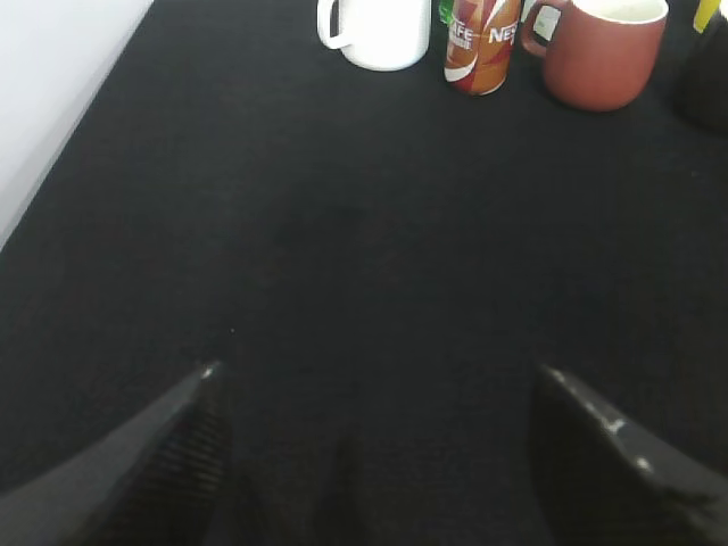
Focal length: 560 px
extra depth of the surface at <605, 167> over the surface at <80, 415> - 138 mm
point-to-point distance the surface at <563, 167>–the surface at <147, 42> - 402 mm
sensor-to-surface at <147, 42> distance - 542 mm
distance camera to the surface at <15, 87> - 415 mm
